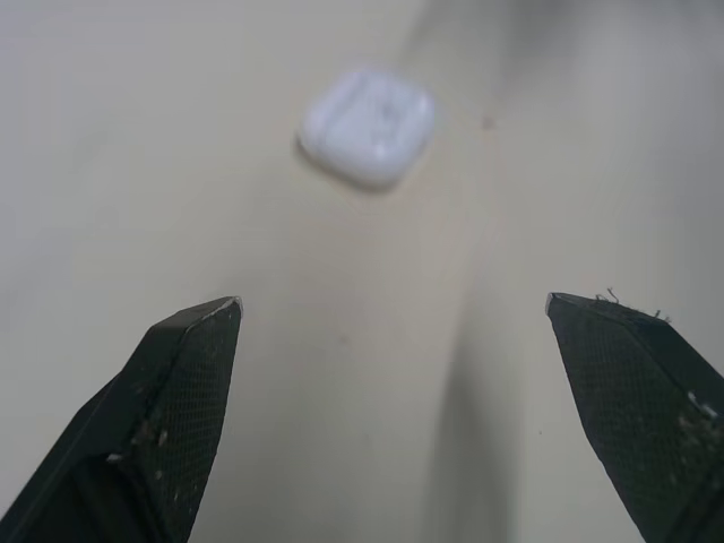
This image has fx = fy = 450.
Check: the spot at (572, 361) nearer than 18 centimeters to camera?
yes
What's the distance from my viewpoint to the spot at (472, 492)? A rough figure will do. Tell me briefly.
I'd estimate 12 centimeters.
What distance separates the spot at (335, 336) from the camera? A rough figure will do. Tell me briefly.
The spot at (335, 336) sits about 14 centimeters away.
